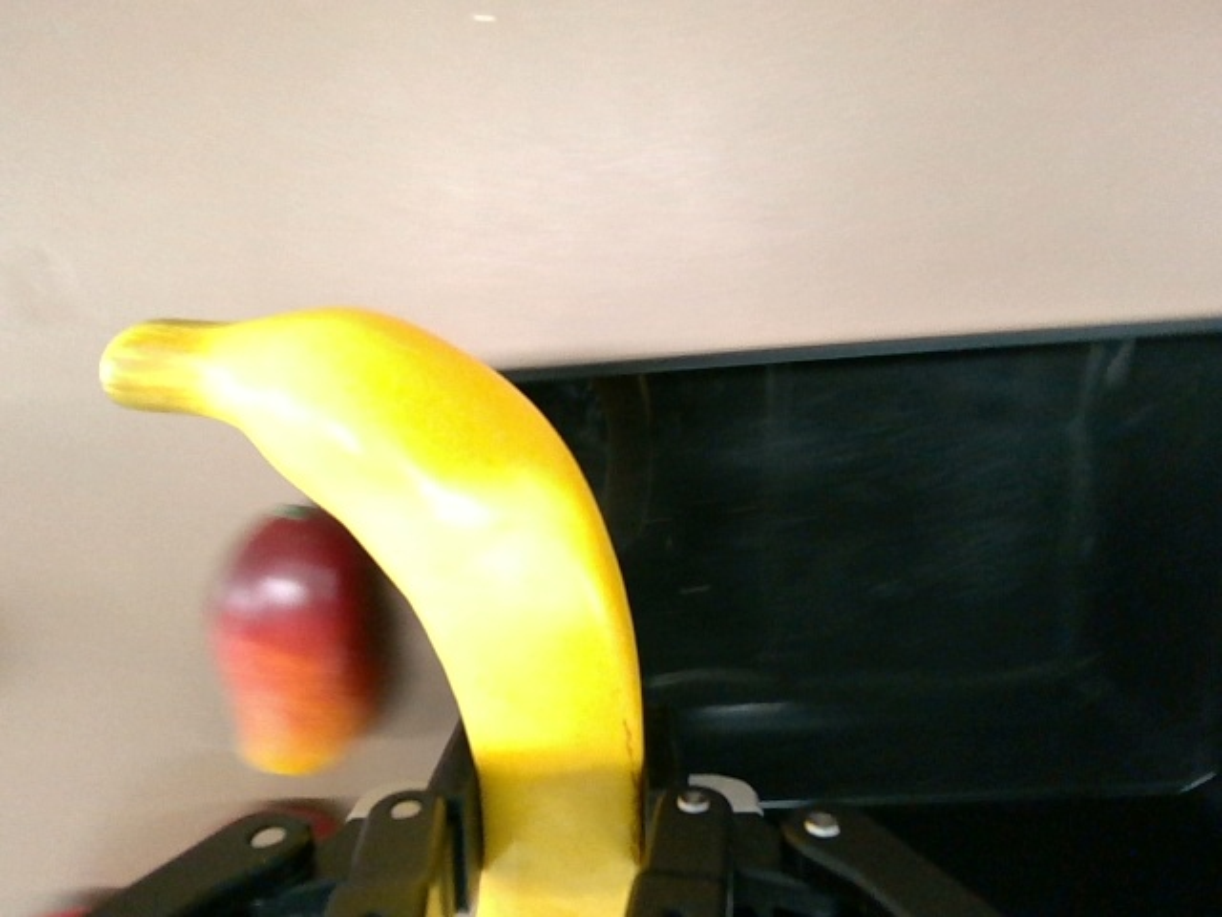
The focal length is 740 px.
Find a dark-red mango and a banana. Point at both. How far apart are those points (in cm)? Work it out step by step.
Dark-red mango: at (293, 640), depth ≈ 28.4 cm
Banana: at (485, 575), depth ≈ 11.0 cm
Gap in the image plane ≈ 11.7 cm
Depth gap = 28.4 - 11.0 = 17.4 cm
Total distance = √(gap in the image plane² + depth gap²) = √(11.7² + 17.4²) = 21.0 cm
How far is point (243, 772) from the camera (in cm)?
36.5
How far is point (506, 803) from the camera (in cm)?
12.6
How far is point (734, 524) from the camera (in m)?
0.320
